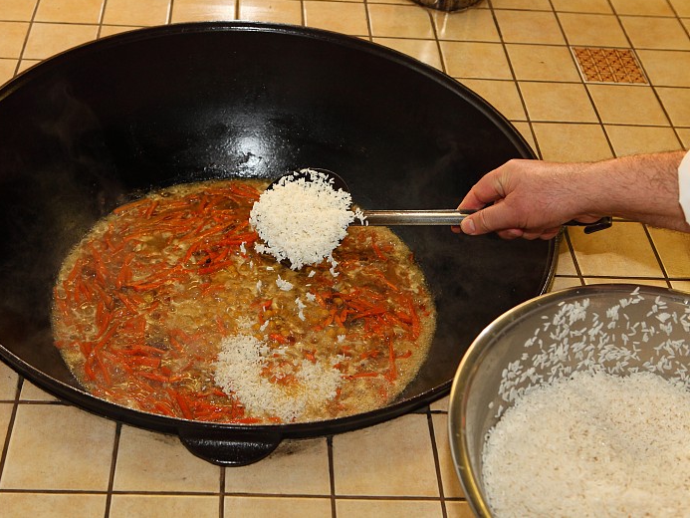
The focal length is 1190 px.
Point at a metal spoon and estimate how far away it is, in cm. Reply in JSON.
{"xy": [426, 215], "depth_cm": 124.6}
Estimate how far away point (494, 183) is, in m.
1.23
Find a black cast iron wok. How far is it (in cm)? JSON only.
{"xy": [214, 132], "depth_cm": 151.3}
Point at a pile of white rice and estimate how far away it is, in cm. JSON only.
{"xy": [269, 392], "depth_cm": 126.0}
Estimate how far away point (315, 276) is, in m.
1.40
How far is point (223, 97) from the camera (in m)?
1.50
